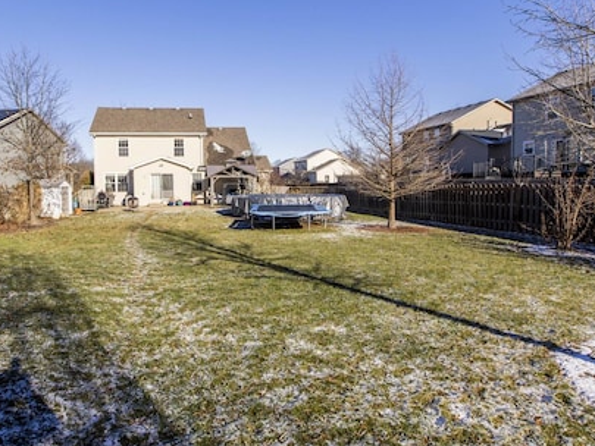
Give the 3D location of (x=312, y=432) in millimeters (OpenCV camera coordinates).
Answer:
(85, 1497, 3071)

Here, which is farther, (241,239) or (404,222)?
(404,222)

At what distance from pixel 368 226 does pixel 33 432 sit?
15.2 metres

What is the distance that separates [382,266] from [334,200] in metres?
11.0

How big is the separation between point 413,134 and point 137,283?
11.9 m

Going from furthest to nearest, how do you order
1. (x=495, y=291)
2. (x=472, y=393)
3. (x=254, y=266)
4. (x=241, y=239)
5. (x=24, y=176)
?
1. (x=24, y=176)
2. (x=241, y=239)
3. (x=254, y=266)
4. (x=495, y=291)
5. (x=472, y=393)

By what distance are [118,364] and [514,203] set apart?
46.8 feet

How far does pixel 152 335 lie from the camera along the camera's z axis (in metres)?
4.75

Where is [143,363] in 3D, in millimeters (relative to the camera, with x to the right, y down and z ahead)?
(-1564, 1413, 4029)

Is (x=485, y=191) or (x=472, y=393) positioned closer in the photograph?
(x=472, y=393)

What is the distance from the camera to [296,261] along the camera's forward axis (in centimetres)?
937

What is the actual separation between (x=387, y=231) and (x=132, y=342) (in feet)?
40.2

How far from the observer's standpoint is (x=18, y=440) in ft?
8.89

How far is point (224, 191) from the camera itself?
34.3 metres

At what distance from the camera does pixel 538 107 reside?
27.8 meters

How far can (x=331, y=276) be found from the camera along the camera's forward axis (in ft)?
26.1

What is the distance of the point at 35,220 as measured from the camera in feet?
57.6

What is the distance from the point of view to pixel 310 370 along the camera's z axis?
13.3 feet

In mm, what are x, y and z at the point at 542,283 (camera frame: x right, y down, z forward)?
(4120, 1016, 7762)

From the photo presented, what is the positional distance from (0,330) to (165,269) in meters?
3.91

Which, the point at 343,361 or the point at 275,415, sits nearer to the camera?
the point at 275,415

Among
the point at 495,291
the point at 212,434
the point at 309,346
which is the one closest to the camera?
the point at 212,434

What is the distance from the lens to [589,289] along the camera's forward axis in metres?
7.45
